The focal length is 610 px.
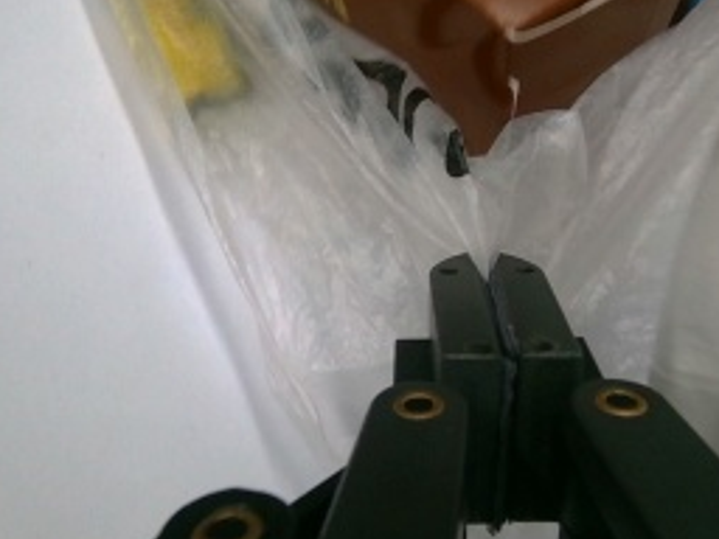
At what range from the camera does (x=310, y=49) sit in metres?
0.158

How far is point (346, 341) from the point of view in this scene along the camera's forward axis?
122 millimetres

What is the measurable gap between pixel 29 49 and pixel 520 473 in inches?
6.79

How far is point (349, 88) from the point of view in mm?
151

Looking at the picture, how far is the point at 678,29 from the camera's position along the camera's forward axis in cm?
14.0

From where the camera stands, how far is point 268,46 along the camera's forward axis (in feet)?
0.534

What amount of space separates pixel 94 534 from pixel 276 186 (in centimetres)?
8.2

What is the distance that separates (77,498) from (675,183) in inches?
5.65

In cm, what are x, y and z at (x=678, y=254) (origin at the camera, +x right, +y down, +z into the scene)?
(6.7, -0.3, 12.2)

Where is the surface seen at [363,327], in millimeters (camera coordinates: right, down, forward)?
(1, 11, 123)

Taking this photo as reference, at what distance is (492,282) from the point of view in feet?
0.320

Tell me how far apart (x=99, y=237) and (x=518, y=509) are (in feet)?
0.389

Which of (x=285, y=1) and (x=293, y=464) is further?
(x=285, y=1)

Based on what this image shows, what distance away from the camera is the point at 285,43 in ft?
0.529

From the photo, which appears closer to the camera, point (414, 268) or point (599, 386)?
point (599, 386)

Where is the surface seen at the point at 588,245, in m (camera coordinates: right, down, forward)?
(0.048, -0.005, 0.123)

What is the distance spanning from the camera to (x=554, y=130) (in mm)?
132

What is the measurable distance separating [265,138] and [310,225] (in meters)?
0.029

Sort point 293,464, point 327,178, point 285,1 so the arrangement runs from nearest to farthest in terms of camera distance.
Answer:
point 293,464 < point 327,178 < point 285,1

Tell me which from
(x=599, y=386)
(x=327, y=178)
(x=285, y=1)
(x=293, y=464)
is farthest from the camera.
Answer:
(x=285, y=1)

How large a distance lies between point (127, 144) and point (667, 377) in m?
0.138

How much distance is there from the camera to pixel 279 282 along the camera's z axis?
0.431 feet

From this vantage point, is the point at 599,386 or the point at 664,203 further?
the point at 664,203
